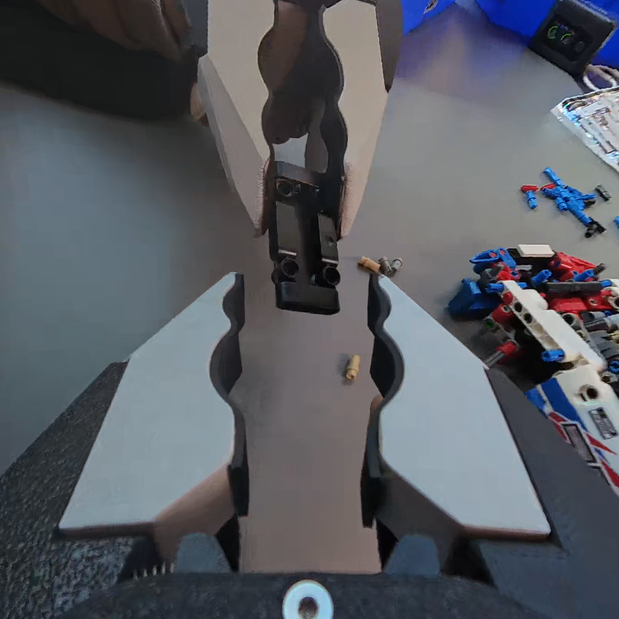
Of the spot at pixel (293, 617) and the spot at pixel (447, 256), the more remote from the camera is the spot at pixel (447, 256).
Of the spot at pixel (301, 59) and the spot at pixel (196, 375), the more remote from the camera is the spot at pixel (301, 59).
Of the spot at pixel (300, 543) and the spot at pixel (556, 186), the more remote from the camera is the spot at pixel (556, 186).
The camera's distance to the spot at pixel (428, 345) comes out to 9.9cm.
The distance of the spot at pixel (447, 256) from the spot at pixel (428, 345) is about 19.0cm.
